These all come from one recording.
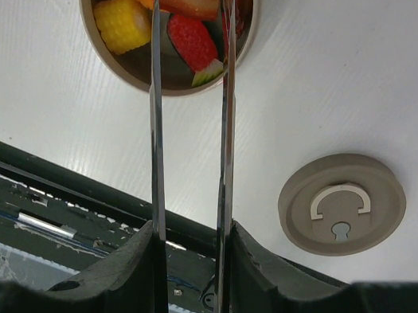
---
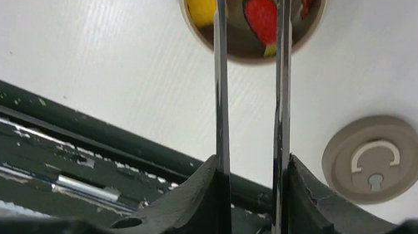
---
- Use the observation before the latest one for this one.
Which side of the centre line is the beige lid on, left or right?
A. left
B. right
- B
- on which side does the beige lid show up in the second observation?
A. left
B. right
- B
